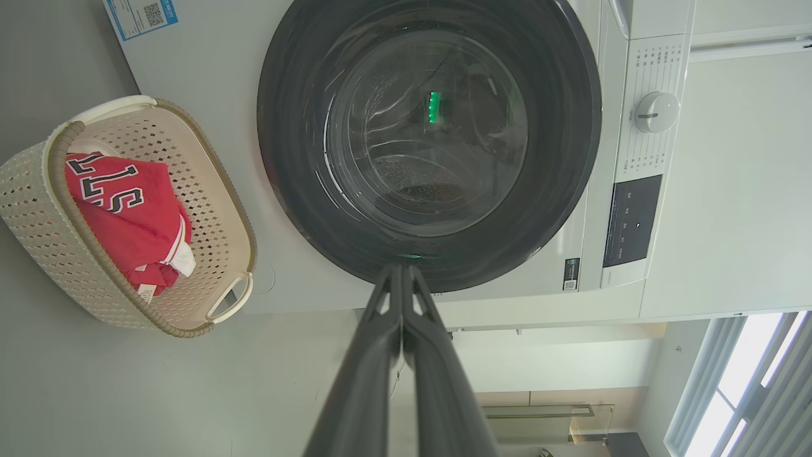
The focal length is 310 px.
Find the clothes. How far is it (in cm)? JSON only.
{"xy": [127, 215], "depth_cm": 32.3}
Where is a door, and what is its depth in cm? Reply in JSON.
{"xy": [431, 146], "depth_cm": 48.8}
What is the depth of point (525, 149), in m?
0.45
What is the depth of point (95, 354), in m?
0.36
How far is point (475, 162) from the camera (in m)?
0.48
